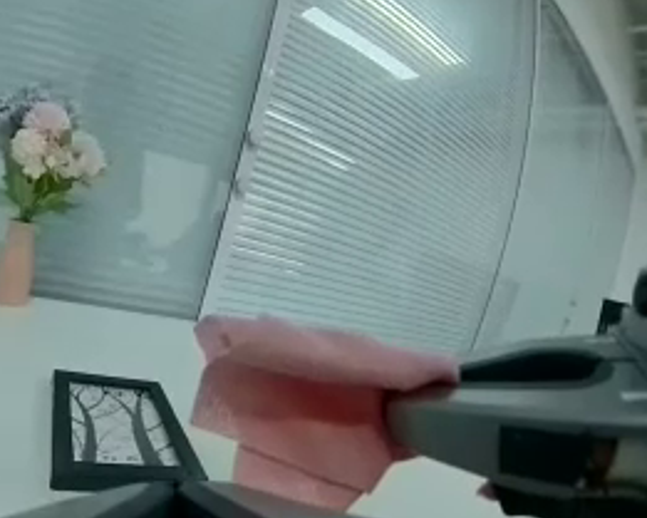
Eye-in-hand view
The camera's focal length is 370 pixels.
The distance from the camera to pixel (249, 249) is 745 millimetres.
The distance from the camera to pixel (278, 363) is 150 millimetres.
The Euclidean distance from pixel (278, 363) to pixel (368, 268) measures 833 millimetres.
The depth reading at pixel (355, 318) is 984 millimetres.
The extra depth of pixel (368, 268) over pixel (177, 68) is 385 millimetres.
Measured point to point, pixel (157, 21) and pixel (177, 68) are 91 millimetres apart.
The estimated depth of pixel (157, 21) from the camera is 550 millimetres.
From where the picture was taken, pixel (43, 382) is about 268 millimetres away.
